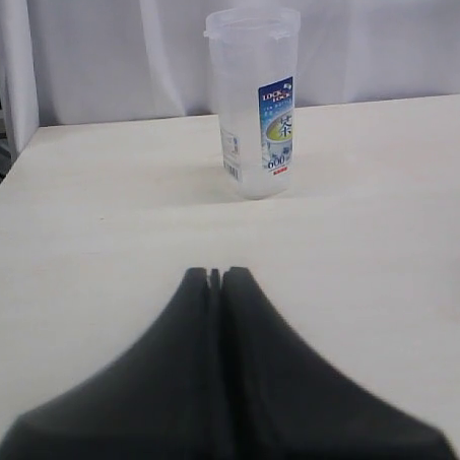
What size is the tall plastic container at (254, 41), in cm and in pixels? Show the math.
Physical size ≈ 17.9 cm
Edges: (252, 8), (252, 198)
Size in pixels = 198 - 8 = 190 px
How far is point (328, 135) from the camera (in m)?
0.60
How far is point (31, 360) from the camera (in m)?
0.35
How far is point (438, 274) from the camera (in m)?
0.39
